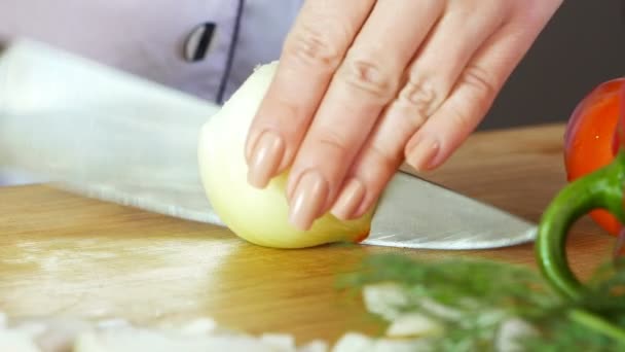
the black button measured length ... 1.8 centimeters
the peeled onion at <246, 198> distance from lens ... 44.0 centimeters
